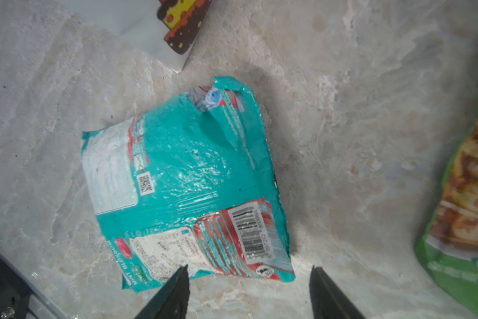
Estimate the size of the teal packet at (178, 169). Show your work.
Physical span ~ 10.8 cm
Endpoints: (163, 104), (204, 275)
Span in the image = sqrt((204 - 163)**2 + (275 - 104)**2) = 176 px
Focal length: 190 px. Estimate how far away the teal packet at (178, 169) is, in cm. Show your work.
Distance from the camera = focal length * physical span / span in the image = 190 * 10.8 / 176 = 11.7 cm
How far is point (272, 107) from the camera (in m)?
0.127
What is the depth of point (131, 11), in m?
0.085
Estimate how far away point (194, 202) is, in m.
0.109
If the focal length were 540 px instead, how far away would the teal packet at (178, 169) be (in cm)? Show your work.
Distance from the camera = focal length * physical span / span in the image = 540 * 10.8 / 176 = 33.1 cm
